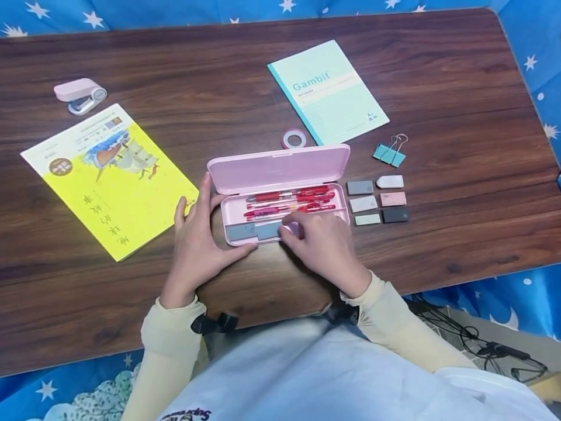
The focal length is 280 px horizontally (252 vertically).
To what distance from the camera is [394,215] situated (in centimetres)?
46.9

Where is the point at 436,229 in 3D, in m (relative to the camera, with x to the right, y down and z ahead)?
(0.271, 0.037, 0.473)

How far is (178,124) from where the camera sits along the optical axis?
1.626 ft

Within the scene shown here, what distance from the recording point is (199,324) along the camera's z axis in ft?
1.25

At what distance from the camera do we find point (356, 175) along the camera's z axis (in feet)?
1.61

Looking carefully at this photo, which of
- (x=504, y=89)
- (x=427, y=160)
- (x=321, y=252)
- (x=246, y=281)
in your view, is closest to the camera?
(x=321, y=252)

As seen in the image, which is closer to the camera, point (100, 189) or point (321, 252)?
point (321, 252)

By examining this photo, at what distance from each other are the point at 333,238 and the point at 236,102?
33.1 centimetres

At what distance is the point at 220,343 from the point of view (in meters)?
0.58

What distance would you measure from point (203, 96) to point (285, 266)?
1.195 feet

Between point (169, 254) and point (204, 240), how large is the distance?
0.293 ft

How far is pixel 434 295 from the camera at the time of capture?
95.4 centimetres

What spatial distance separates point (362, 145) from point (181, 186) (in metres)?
0.32

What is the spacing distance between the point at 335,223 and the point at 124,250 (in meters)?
0.32

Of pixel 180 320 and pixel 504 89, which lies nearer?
pixel 180 320

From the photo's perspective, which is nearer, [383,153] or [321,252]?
[321,252]

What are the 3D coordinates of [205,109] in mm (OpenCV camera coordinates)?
(-133, -200, 505)

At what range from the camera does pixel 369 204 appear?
0.47 meters

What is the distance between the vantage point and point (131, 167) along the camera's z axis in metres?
0.46

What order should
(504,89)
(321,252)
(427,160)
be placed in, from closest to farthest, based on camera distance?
1. (321,252)
2. (427,160)
3. (504,89)

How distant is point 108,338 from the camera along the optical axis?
422 millimetres

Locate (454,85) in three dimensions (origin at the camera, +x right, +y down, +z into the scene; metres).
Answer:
(0.342, -0.272, 0.534)

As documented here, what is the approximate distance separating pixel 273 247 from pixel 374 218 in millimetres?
177
